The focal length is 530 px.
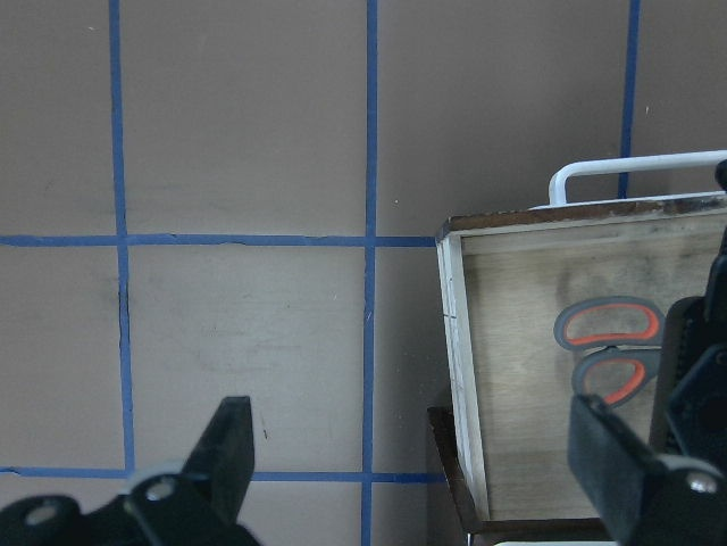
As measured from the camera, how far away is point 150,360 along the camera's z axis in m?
0.519

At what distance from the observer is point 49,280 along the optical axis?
513 mm

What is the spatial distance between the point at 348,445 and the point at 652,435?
31.2 centimetres

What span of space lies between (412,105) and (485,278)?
0.639 ft

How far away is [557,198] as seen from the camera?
374mm

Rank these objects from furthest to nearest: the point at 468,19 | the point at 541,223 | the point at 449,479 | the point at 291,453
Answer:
1. the point at 291,453
2. the point at 468,19
3. the point at 449,479
4. the point at 541,223

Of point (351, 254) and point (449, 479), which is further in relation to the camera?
point (351, 254)

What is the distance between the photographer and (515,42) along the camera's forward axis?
0.493m

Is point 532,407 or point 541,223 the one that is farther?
point 532,407

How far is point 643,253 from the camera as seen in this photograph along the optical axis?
15.85 inches

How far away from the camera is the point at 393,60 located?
0.495 metres

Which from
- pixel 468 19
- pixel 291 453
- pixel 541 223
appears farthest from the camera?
pixel 291 453

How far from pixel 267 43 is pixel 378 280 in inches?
9.70

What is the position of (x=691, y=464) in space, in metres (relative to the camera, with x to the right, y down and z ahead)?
(0.063, 0.037, 0.102)

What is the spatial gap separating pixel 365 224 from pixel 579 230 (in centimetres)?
20.0

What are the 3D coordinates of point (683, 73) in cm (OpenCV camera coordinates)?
(29.9, -19.0, 49.5)

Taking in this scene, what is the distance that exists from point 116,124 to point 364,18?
255 mm

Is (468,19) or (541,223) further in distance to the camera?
(468,19)

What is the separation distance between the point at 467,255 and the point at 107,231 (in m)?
0.346

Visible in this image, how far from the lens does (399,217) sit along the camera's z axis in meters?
0.507

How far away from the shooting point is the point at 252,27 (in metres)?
0.493

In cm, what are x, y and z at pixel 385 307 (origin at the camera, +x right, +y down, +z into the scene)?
(1.9, 3.2, 51.4)

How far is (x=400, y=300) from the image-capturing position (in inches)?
20.19
